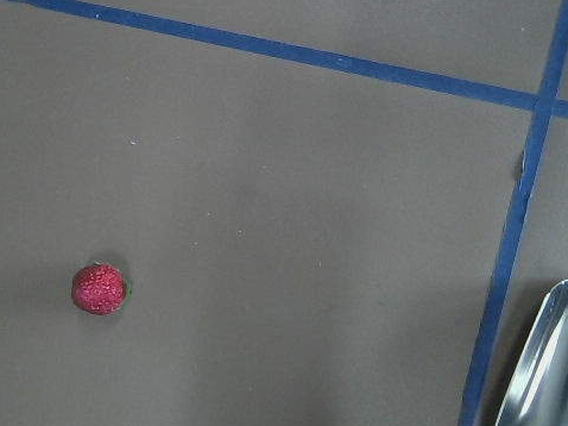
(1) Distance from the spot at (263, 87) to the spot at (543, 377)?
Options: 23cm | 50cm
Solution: 23cm
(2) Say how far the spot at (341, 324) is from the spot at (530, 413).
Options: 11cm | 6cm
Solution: 11cm
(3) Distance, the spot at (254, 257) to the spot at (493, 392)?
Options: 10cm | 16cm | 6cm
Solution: 16cm
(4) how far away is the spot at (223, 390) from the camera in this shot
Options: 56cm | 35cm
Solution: 35cm
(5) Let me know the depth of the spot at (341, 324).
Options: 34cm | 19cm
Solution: 34cm
